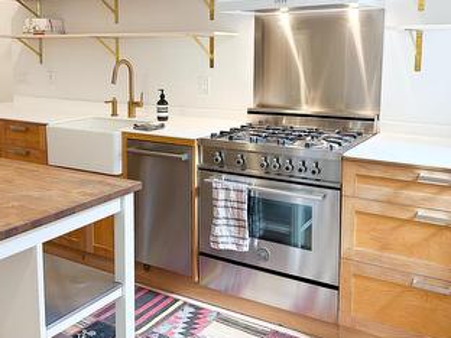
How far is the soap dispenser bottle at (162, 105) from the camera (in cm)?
331.1
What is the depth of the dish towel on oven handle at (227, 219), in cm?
254.5
